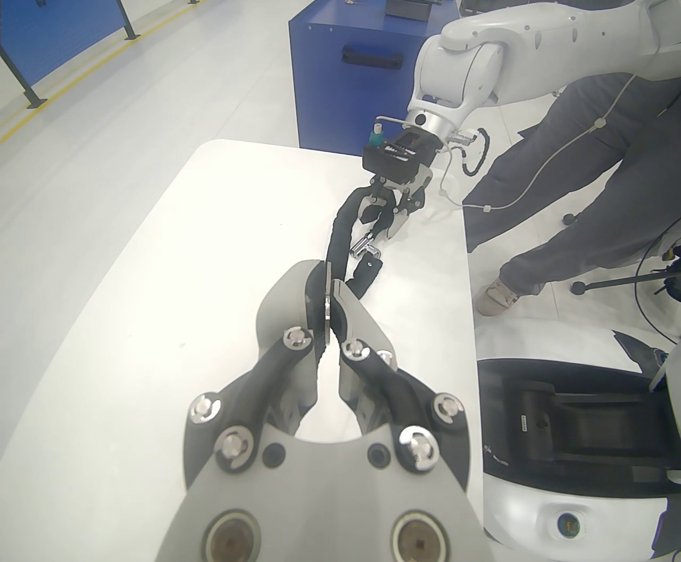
the blue cabinet near column 346, row 79 range from camera: 0.608 m
Euclidean distance the spot at pixel column 93, row 203 to the blue cabinet near column 346, row 79: 1.539 m
depth of the spot at pixel column 224, row 250: 0.440 m
the spot at pixel column 285, row 160 observed depth: 0.565 m
farther from viewpoint the spot at pixel column 321, row 116 vs the spot at pixel column 446, row 43: The spot at pixel column 321, row 116
distance from camera to the spot at pixel column 93, row 203: 1.337 m
camera-to-spot at pixel column 553, row 178 distance: 0.609 m
